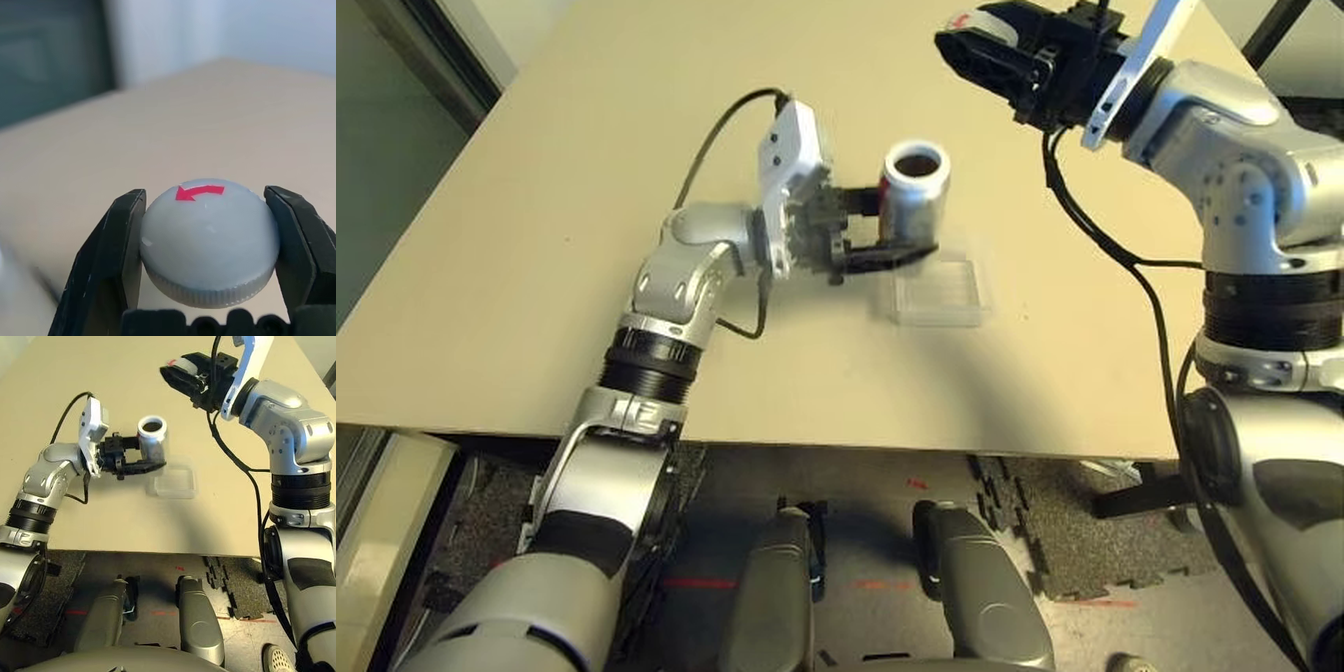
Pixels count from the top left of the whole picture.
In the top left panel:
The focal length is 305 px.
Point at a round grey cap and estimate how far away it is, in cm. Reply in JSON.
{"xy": [210, 240], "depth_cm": 10.2}
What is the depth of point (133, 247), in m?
0.10
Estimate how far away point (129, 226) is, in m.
0.10
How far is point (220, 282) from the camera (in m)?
0.10
